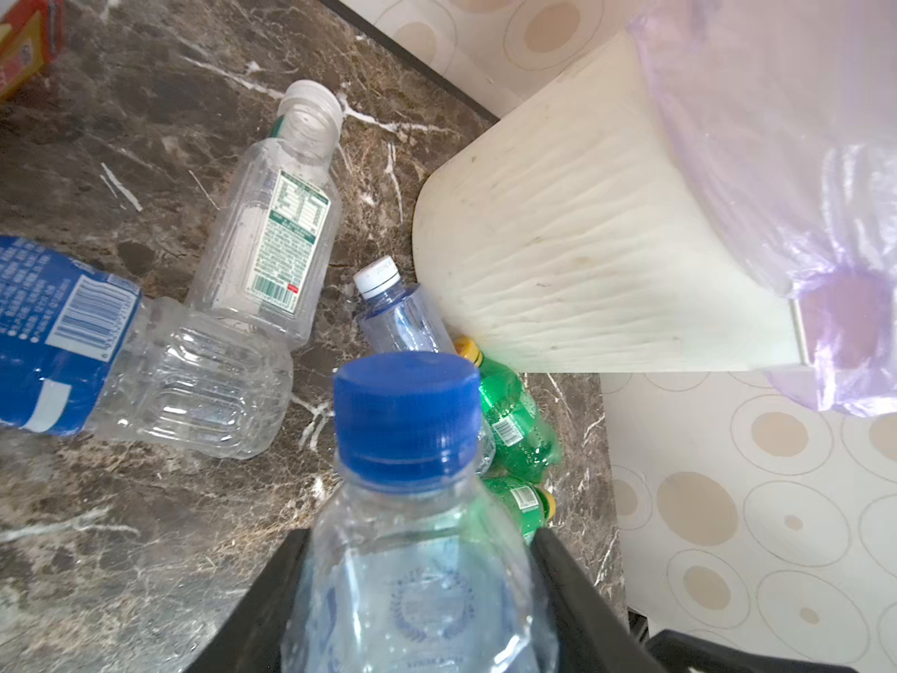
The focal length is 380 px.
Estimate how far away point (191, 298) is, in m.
0.179
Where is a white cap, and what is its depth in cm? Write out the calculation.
Position in the image: (376, 276)
Edge pixels: (357, 288), (395, 266)
Span in pixels = sqrt((395 - 357)^2 + (288 - 266)^2) = 44 px
Physical span ≈ 3.1 cm
Depth = focal length * physical span / span in pixels = 380 * 3.1 / 44 = 26.8 cm
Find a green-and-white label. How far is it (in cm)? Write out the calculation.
Position in the image: (297, 211)
Edge pixels: (267, 303), (307, 182)
Span in pixels = sqrt((307 - 267)^2 + (303 - 182)^2) = 127 px
Physical span ≈ 7.0 cm
Depth = focal length * physical span / span in pixels = 380 * 7.0 / 127 = 20.9 cm
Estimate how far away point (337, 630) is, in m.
0.067
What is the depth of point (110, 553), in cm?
18.0
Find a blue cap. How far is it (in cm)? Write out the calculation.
Position in the image: (406, 398)
Edge pixels: (335, 424), (481, 418)
Span in pixels = sqrt((481 - 335)^2 + (424 - 418)^2) = 146 px
Physical span ≈ 2.9 cm
Depth = focal length * physical span / span in pixels = 380 * 2.9 / 146 = 7.5 cm
